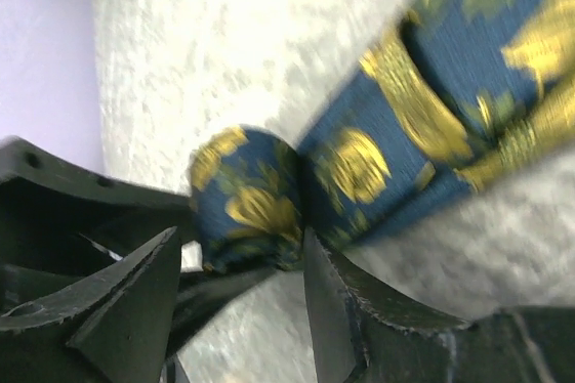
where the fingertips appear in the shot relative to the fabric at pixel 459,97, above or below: Below
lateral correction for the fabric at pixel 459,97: Right
